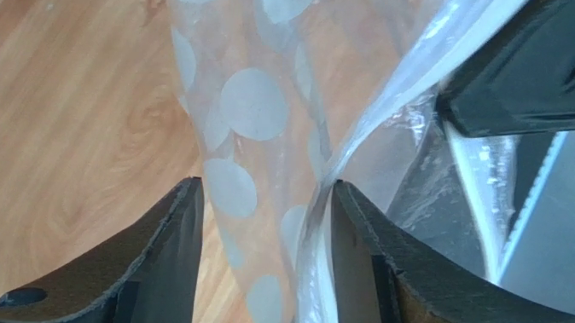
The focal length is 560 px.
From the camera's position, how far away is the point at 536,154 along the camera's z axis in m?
0.504

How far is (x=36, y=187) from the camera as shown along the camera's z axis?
0.320m

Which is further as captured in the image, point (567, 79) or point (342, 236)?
point (567, 79)

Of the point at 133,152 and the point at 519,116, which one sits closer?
the point at 519,116

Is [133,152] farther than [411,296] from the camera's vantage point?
Yes

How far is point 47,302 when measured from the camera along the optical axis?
0.070 metres

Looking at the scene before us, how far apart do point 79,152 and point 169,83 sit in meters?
0.070

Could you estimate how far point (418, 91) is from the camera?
0.457 feet

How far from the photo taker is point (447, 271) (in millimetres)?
89

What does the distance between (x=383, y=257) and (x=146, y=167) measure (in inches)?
10.88

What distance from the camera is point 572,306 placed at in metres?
0.545

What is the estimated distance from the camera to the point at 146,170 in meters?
0.348

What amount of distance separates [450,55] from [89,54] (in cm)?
25.0

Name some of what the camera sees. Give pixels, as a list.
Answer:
- zipper (414, 69)

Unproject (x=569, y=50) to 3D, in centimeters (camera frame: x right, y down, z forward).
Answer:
(7.4, -2.9, 14.6)

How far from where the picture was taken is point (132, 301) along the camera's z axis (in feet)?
0.255

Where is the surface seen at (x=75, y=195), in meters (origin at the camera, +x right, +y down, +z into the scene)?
(-0.128, 0.020, 0.330)

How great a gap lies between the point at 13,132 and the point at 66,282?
0.869ft
